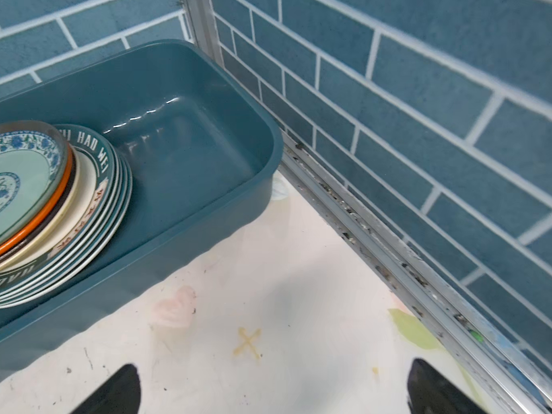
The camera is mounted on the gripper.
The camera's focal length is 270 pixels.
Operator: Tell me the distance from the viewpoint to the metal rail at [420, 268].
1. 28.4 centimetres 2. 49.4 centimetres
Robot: 1
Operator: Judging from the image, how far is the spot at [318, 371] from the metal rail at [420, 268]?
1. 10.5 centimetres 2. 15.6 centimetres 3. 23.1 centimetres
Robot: 2
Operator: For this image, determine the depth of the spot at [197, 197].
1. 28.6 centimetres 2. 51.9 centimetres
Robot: 1
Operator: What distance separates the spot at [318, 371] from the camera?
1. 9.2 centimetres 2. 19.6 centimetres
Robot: 2
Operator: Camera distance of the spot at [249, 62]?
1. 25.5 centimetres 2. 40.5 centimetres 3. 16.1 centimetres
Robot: 2
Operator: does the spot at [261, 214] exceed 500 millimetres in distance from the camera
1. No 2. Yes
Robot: 1
